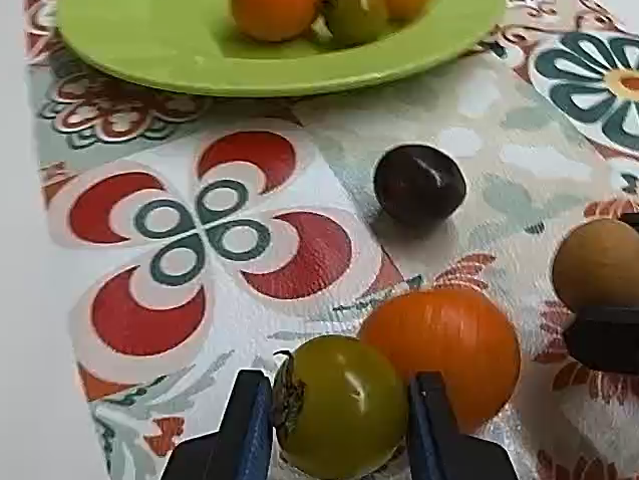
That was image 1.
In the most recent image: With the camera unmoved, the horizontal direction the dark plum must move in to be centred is left.
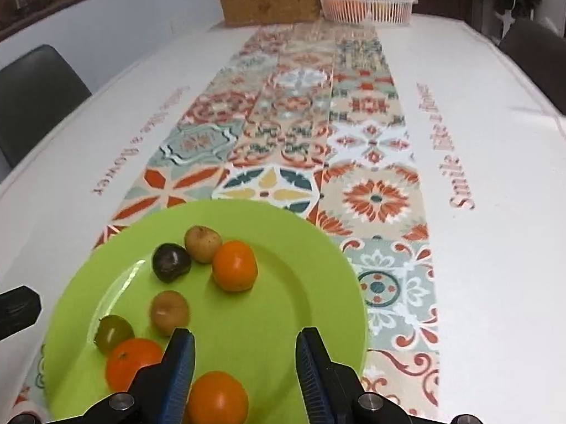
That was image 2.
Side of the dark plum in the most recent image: left.
